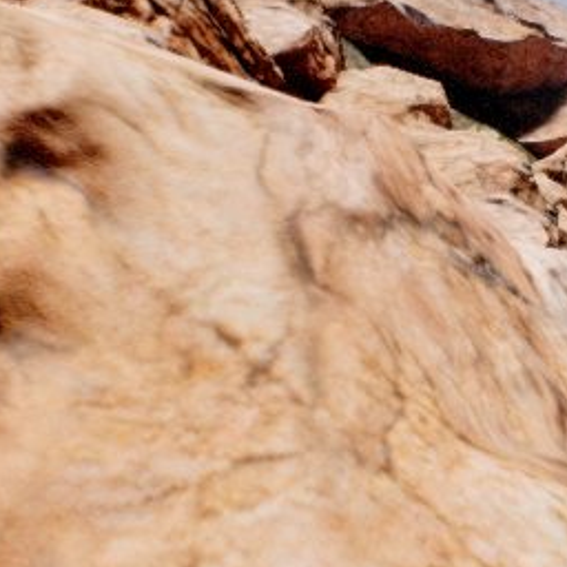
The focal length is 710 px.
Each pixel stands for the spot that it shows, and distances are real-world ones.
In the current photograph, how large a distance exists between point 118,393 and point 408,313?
324 centimetres

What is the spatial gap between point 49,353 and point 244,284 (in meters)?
1.74

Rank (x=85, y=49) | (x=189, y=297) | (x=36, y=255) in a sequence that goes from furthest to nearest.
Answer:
(x=85, y=49) > (x=189, y=297) > (x=36, y=255)

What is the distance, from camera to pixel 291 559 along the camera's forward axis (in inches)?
189

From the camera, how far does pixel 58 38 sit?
730 centimetres

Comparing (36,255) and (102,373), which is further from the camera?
(36,255)

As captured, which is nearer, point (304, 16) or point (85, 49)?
point (85, 49)

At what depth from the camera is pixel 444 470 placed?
5943 millimetres

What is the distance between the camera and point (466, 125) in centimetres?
7093

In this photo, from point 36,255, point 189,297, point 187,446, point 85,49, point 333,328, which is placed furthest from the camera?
point 85,49

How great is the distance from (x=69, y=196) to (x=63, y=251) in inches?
23.2

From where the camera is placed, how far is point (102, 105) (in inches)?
276

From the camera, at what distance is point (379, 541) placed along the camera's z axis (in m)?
5.13

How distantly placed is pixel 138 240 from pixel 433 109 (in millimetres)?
57671

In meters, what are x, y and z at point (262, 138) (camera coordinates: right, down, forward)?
(-0.19, -1.62, 7.87)

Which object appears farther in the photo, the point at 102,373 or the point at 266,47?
the point at 266,47

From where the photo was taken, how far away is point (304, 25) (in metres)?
54.3

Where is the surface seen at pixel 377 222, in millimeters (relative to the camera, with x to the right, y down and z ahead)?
(1119, -727, 8189)

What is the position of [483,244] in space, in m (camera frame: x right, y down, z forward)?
(2.96, -0.57, 10.10)

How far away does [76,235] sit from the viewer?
19.5 feet

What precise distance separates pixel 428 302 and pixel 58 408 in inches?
164

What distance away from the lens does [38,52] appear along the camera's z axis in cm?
705

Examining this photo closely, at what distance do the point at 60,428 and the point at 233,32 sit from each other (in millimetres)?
46869
